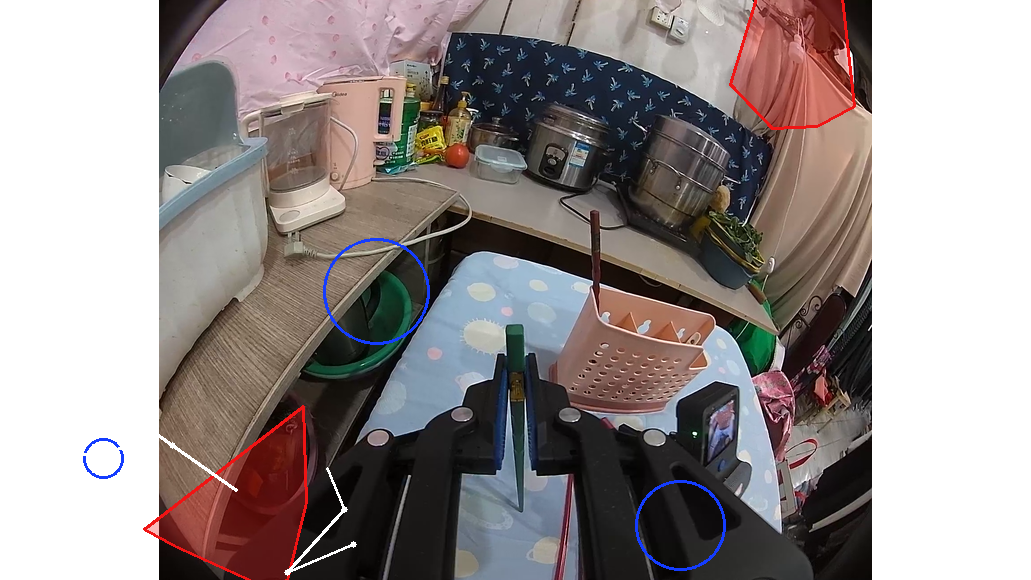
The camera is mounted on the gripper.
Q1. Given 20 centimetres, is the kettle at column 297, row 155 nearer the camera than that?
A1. No.

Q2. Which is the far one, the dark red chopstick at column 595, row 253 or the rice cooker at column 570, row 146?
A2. The farther one is the rice cooker.

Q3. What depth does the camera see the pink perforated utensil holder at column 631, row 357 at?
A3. Its depth is about 25.6 centimetres.

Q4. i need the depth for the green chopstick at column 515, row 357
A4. Close to 10.5 centimetres.

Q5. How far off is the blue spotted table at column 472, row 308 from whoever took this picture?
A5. Approximately 41.7 centimetres.

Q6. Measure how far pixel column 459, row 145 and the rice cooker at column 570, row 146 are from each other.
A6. My estimate is 33.1 centimetres.

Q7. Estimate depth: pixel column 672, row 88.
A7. Looks like 70.8 centimetres.

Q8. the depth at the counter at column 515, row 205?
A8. It's 65.3 centimetres away.

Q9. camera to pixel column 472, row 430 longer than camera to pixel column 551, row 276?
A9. No.

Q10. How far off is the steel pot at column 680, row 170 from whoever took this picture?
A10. Depth: 61.5 centimetres.

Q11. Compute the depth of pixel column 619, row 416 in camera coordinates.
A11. Around 31.6 centimetres.

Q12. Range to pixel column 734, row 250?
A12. Somewhere near 58.9 centimetres.

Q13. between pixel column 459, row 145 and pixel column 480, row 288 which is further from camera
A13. Pixel column 459, row 145 is further away.

